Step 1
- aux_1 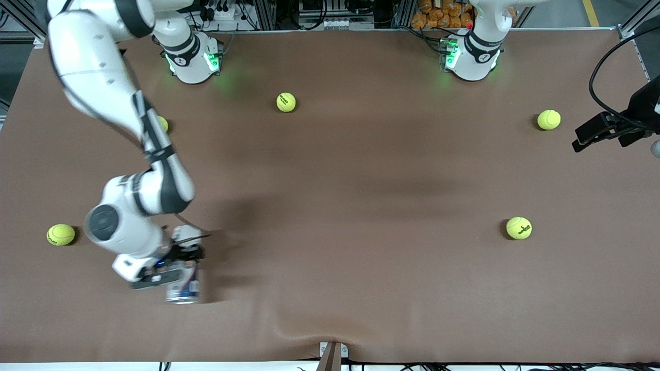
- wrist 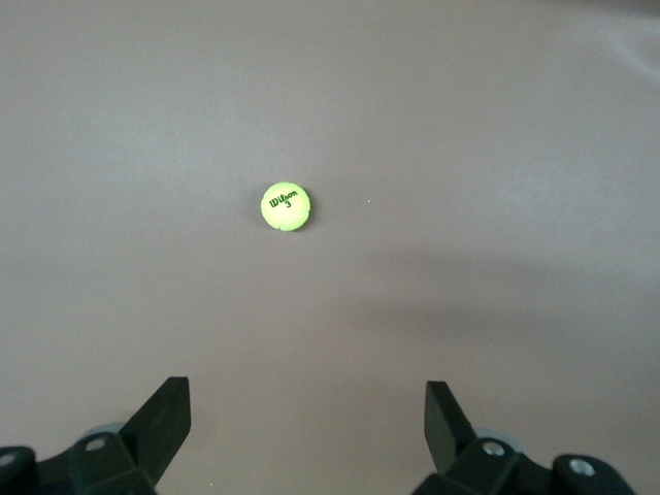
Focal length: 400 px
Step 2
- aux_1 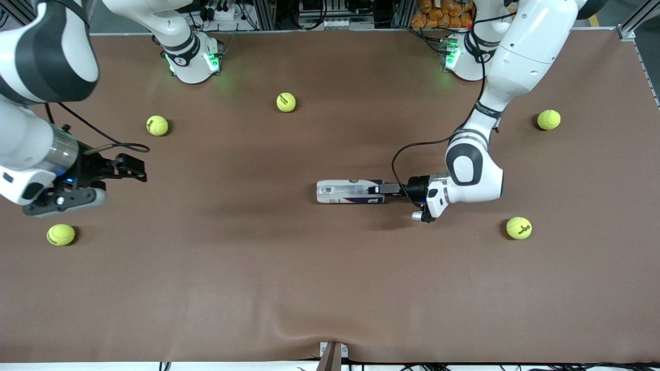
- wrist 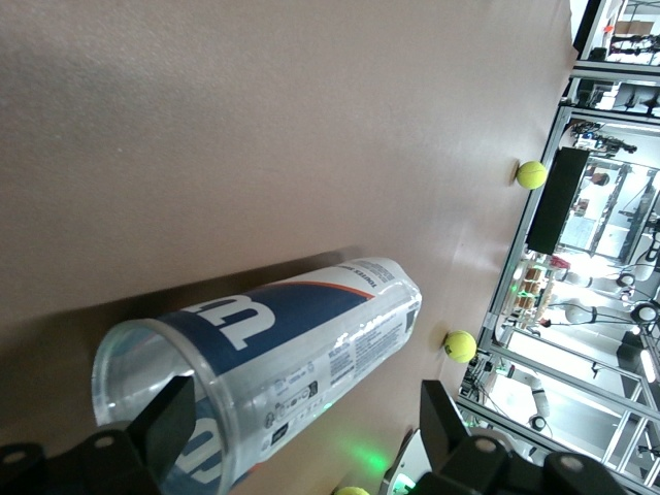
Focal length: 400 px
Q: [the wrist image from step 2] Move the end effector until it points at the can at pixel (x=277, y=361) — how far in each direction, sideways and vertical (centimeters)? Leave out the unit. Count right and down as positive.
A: [-1.2, -1.8]
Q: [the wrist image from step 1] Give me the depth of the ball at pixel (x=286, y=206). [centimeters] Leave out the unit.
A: 54.5
